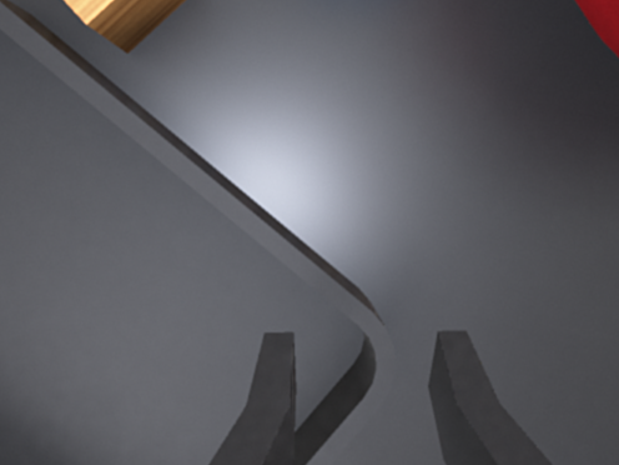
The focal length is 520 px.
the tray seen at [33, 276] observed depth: 16 centimetres.
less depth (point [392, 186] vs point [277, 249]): Point [277, 249].
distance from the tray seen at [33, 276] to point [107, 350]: 3 centimetres.
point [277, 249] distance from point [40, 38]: 8 centimetres.
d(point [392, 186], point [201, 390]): 9 centimetres.
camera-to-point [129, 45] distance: 15 centimetres.
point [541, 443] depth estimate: 17 centimetres.
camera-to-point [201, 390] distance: 17 centimetres.
